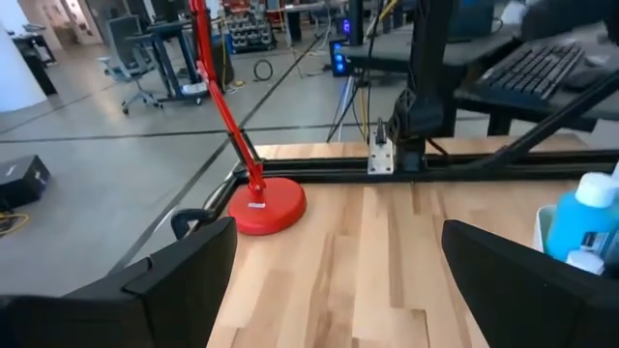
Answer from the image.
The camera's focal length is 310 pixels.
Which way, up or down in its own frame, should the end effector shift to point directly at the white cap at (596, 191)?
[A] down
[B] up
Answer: [A] down
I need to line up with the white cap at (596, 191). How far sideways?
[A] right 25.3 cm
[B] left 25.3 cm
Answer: [A] right 25.3 cm
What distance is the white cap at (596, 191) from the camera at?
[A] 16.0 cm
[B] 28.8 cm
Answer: [B] 28.8 cm
